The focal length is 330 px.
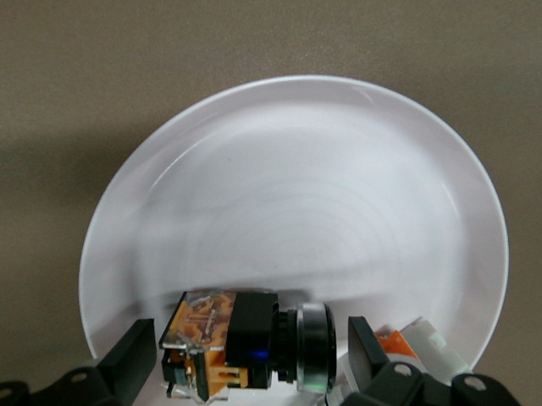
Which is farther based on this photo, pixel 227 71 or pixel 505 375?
pixel 505 375

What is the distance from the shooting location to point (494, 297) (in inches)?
5.91

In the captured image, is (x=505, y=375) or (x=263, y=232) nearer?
(x=263, y=232)

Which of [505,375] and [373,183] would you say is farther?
[505,375]

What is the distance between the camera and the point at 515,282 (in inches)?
6.79

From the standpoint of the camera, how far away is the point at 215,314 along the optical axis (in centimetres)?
13.5

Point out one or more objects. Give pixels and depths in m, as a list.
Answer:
- orange switch (229, 343): 0.123 m
- pink plate (297, 169): 0.142 m

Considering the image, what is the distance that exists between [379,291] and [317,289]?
32 millimetres

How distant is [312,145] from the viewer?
5.48 inches

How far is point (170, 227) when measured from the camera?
142 millimetres

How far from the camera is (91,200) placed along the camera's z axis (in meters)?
0.139

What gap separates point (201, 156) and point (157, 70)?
0.123 feet

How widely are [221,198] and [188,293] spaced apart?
0.046 metres

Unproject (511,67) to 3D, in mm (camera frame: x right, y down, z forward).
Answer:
(106, -61, 144)

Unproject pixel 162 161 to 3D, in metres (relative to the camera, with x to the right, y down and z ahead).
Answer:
(-0.044, -0.017, 0.130)

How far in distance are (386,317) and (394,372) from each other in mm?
66

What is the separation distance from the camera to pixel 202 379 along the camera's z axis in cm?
12.3

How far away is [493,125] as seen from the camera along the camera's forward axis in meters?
0.150
